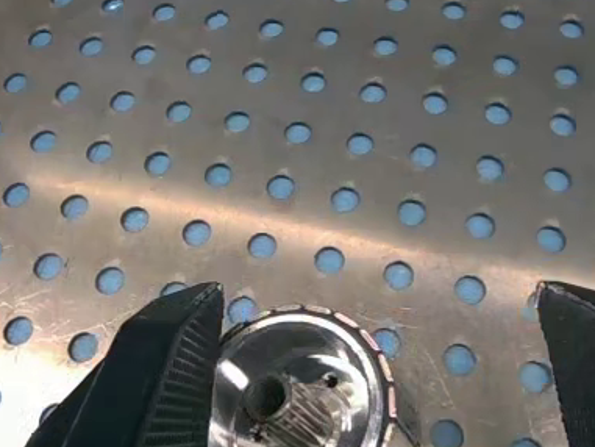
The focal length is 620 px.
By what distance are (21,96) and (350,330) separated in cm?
12.3

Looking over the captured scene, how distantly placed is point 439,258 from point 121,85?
0.339ft

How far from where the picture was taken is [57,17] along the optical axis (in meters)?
0.196

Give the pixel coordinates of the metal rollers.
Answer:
(302, 425)

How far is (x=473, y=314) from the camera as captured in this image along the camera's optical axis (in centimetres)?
14.3

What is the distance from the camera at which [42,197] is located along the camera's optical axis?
0.544 ft

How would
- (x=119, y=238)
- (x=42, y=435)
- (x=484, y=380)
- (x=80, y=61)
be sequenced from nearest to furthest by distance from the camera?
1. (x=42, y=435)
2. (x=484, y=380)
3. (x=119, y=238)
4. (x=80, y=61)

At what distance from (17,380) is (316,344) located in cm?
7.1

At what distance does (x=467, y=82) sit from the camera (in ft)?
0.568

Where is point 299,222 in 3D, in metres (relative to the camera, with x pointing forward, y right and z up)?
(0.157, 0.001, 0.000)

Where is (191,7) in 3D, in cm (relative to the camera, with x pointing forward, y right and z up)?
(19.3, -3.3, 6.7)

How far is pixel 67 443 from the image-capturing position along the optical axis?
6.5 cm

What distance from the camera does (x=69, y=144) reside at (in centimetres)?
17.3

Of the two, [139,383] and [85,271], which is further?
[85,271]

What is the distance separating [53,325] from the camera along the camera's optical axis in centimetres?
14.9

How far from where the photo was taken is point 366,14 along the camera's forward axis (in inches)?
7.32

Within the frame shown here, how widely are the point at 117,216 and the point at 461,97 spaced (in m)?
0.098

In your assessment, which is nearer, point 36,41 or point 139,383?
point 139,383
